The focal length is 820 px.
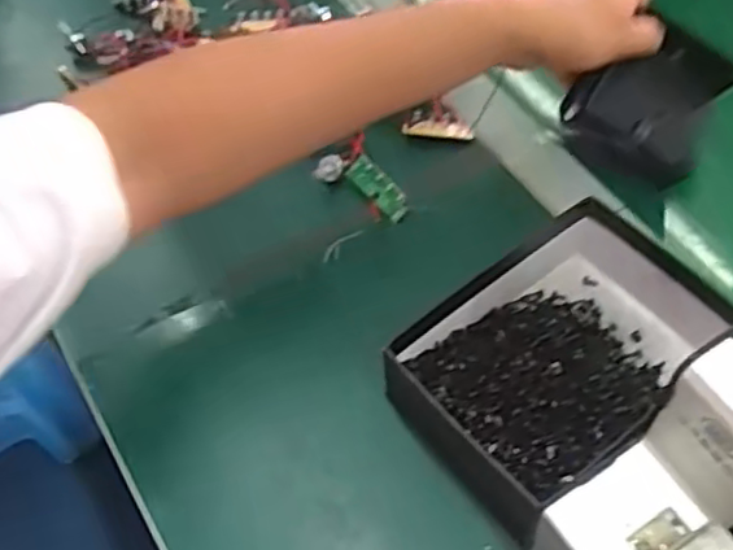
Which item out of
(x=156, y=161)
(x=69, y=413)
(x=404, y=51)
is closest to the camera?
(x=156, y=161)

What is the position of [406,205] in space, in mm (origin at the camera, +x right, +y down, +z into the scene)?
(26, -45, 526)

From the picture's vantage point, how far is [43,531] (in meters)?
1.237

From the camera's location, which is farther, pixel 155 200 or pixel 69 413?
pixel 69 413

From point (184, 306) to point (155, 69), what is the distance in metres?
0.162

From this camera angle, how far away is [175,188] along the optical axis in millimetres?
403

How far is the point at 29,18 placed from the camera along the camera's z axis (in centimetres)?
67.6

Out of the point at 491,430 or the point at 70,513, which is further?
the point at 70,513

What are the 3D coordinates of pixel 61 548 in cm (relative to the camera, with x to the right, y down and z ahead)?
(-45.3, 40.7, 124.9)

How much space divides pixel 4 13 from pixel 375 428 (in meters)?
0.482

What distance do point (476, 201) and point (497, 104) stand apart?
89mm

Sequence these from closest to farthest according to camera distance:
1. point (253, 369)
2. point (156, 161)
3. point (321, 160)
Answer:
1. point (156, 161)
2. point (253, 369)
3. point (321, 160)

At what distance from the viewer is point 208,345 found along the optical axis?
1.591ft

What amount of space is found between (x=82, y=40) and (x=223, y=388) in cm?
30.5

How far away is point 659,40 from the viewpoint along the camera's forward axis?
51.9 cm

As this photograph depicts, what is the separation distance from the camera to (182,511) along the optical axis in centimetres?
43.1

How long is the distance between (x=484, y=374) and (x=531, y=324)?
0.145 ft

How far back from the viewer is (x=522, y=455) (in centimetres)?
40.8

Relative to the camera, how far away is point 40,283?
13.26 inches

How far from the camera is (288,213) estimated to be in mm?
531

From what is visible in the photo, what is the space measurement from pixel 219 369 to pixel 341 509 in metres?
0.111

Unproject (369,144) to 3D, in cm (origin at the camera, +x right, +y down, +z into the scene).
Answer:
(0.2, -9.0, 56.8)
